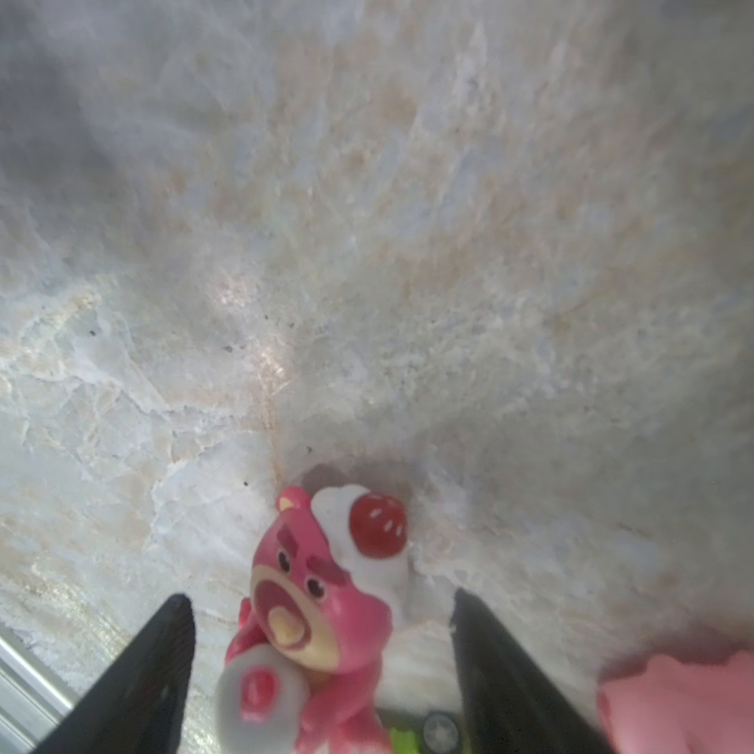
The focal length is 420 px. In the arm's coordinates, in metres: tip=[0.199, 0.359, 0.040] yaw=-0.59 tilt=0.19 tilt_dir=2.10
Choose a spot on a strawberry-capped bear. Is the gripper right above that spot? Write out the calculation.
Strawberry-capped bear: pixel (332, 572)
Spot straight below the gripper: (319, 617)
Gap right in the picture ≈ 0.004 m
Gap up in the picture ≈ 0.014 m
Picture right, in the arm's axes = (cos(yaw), sin(yaw)) = (cos(-0.59), sin(-0.59)) = (0.831, -0.556)
Picture up, in the arm's axes = (-sin(yaw), cos(yaw)) = (0.556, 0.831)
Move = gap right × picture right + gap up × picture up = 0.004 × (0.831, -0.556) + 0.014 × (0.556, 0.831) = (0.011, 0.009) m
New position = tip + move = (0.199, 0.359) + (0.011, 0.009) = (0.210, 0.368) m
Distance to move = √(0.011² + 0.009²) = 0.014 m
Lined up (within 0.02 m)? 0.014 < 0.02, so yes
